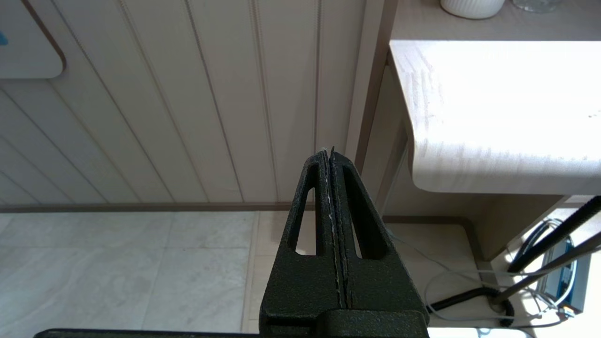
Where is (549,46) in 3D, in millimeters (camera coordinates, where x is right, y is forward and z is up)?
(329, 407, 169)

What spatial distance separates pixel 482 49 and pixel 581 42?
0.458 ft

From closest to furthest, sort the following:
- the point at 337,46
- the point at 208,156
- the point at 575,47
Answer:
the point at 575,47 < the point at 337,46 < the point at 208,156

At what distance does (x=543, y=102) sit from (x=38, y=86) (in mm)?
931

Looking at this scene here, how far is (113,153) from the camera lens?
853mm

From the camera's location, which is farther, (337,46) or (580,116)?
(337,46)

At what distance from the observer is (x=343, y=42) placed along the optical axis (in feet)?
1.96

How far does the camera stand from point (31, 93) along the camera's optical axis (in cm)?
70.4

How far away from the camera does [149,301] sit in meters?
0.89

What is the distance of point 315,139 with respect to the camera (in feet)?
2.62

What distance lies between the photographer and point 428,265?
0.97 metres

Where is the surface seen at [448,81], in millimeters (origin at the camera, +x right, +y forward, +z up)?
(172, 359, 108)

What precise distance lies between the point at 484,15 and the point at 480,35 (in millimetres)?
50

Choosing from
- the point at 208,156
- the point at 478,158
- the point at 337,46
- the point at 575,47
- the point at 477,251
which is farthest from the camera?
the point at 477,251

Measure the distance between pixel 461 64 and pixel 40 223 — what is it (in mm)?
1361

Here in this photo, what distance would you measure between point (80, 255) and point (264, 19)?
3.132 ft

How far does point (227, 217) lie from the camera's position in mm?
1029

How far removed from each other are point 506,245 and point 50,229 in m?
1.47

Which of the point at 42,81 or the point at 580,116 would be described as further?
the point at 42,81

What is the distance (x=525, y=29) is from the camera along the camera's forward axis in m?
0.43

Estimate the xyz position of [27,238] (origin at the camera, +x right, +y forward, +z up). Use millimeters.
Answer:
(-941, 1060, -223)

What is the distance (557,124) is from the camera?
0.32 m
